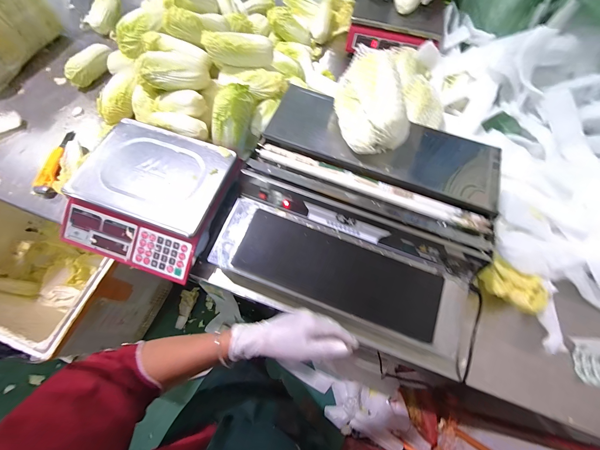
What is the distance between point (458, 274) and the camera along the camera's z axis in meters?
0.490

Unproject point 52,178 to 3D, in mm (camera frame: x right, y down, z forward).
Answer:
(-615, -115, 628)

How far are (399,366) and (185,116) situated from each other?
1.279m

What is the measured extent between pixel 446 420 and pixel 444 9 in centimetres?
154.1

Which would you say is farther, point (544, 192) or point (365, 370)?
point (365, 370)

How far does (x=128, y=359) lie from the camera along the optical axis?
0.319m

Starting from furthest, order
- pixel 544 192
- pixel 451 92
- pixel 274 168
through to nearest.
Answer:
pixel 451 92 > pixel 544 192 > pixel 274 168

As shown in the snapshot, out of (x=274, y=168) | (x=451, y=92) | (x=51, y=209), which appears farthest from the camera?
(x=451, y=92)

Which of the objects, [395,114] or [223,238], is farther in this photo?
[223,238]

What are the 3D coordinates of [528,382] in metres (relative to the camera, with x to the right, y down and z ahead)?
(0.461, 0.318, 0.508)

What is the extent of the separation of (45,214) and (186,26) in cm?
59.2

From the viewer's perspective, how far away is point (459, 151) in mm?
534

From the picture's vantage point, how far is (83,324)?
701mm

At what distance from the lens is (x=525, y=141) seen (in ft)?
2.201

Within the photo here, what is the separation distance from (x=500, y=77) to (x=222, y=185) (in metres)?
0.761

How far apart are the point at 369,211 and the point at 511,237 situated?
34.7 cm

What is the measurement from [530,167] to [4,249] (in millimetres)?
1764

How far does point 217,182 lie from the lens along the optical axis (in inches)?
21.36

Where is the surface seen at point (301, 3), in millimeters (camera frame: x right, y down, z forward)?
(5, -800, 912)

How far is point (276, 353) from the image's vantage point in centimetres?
33.4

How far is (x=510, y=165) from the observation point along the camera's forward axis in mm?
627

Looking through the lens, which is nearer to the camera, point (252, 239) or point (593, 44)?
point (252, 239)

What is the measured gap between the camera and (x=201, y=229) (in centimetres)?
51.8
